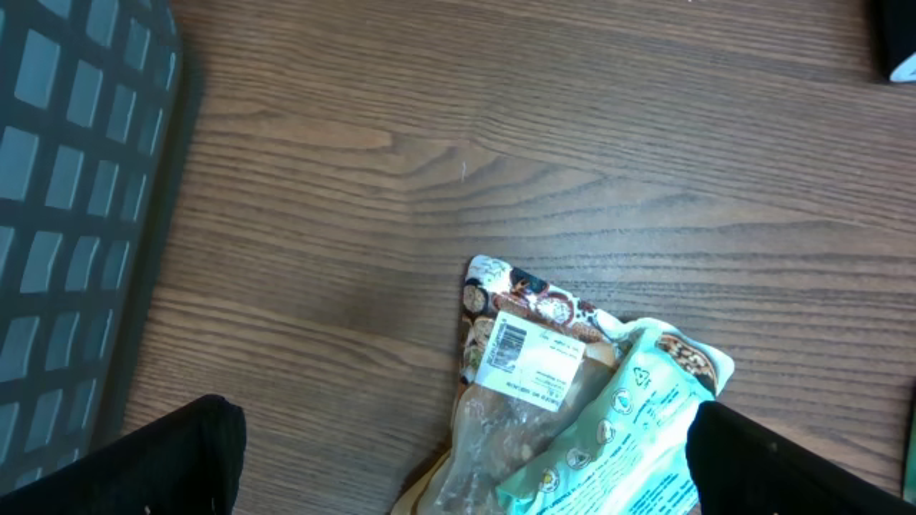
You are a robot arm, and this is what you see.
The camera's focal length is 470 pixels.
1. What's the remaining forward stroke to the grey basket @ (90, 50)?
Close to 136mm.
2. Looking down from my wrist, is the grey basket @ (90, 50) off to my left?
yes
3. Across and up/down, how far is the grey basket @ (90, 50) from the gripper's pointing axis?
It's 152mm to the left and 66mm up.
